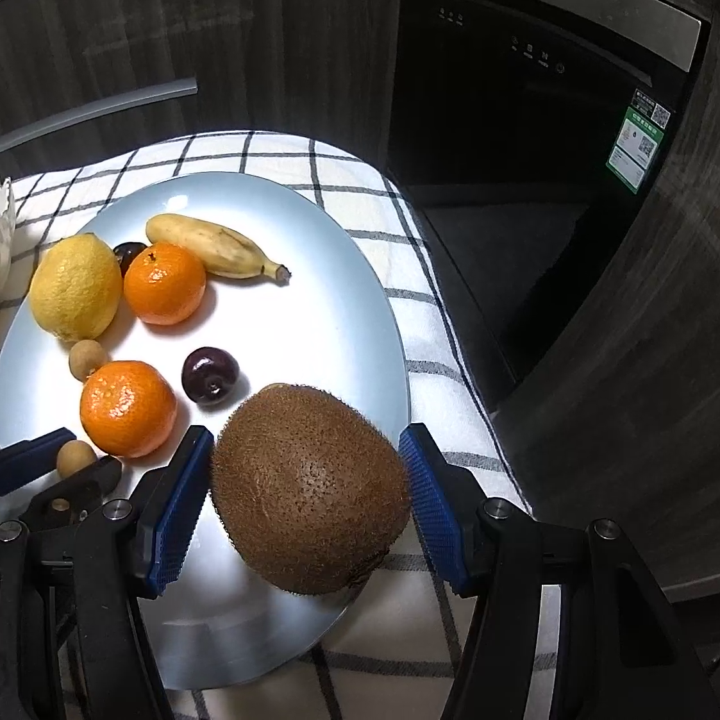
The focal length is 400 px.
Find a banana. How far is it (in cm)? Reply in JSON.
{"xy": [223, 249], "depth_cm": 22.3}
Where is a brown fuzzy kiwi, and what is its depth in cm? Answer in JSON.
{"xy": [308, 486], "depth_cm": 8.9}
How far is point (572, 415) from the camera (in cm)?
38.4
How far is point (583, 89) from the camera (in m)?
0.258
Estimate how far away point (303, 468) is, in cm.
9.2
